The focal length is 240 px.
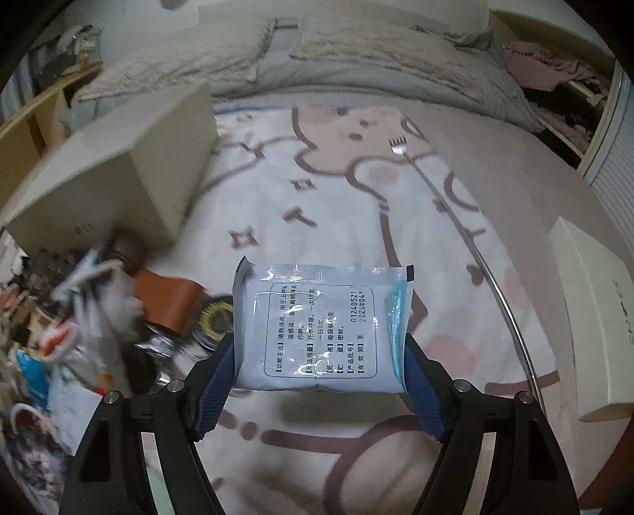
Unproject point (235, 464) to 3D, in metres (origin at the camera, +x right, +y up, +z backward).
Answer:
(-0.052, -0.120, -0.111)

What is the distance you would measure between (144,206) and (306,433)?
0.724ft

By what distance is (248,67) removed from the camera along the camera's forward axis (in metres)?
0.511

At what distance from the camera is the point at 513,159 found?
413 millimetres

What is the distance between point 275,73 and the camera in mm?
537

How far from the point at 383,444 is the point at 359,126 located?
0.446 metres

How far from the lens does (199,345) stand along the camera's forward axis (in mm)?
159

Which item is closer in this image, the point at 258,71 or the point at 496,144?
the point at 496,144

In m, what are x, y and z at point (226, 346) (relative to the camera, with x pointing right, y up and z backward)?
(-0.040, -0.032, -0.098)

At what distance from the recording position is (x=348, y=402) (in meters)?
0.143

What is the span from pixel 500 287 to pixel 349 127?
0.349 m

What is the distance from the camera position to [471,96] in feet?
1.834

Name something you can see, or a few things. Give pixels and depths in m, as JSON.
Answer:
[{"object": "pale blue sachet", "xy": [322, 329], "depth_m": 0.110}]

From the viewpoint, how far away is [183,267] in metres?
0.202

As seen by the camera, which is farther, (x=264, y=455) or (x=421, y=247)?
(x=421, y=247)

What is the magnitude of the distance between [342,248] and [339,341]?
12.4cm

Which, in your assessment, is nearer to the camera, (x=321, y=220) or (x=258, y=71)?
(x=321, y=220)

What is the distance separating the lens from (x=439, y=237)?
230 millimetres
